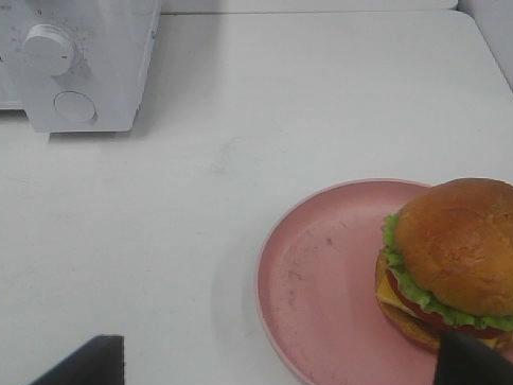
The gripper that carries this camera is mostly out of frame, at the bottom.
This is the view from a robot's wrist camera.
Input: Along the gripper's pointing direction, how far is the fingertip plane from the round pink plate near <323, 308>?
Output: 24.4 cm
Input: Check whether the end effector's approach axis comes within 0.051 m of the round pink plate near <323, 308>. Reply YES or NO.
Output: NO
